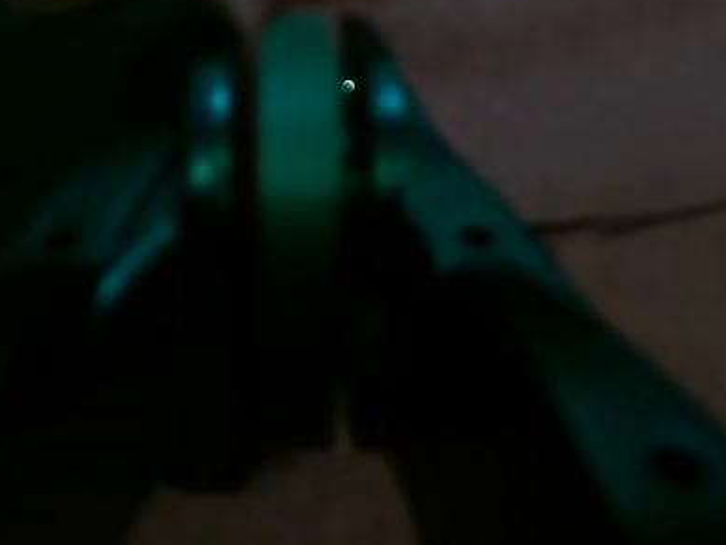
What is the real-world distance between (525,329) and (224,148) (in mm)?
37

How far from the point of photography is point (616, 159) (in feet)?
0.710

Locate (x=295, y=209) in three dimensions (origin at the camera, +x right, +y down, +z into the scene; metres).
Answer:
(-0.007, -0.006, 0.099)

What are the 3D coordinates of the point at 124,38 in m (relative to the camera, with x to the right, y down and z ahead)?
(-0.045, -0.044, 0.186)

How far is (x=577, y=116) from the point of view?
0.702 ft

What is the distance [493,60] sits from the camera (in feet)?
0.665

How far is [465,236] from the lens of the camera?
0.284 feet

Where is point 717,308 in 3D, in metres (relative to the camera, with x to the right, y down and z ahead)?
(0.079, 0.007, 0.239)

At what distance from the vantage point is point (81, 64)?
0.185m

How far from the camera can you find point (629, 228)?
0.225 m

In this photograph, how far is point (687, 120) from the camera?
0.225 meters

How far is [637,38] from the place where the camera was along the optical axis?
8.60 inches

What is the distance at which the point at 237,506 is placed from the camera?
20.9 centimetres
